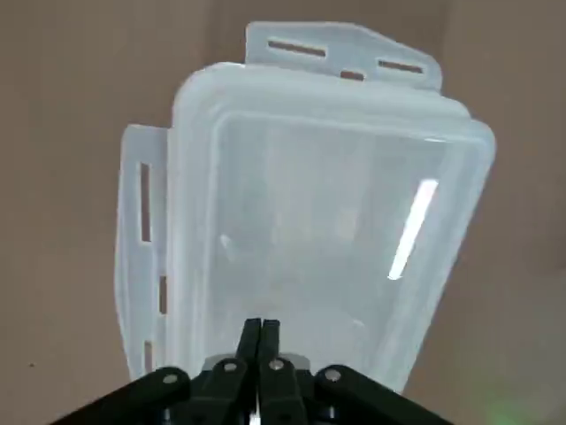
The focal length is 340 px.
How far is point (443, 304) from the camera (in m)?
0.36
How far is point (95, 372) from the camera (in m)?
0.37
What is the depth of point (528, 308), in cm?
37.3
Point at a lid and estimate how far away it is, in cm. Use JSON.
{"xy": [323, 190], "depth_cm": 25.4}
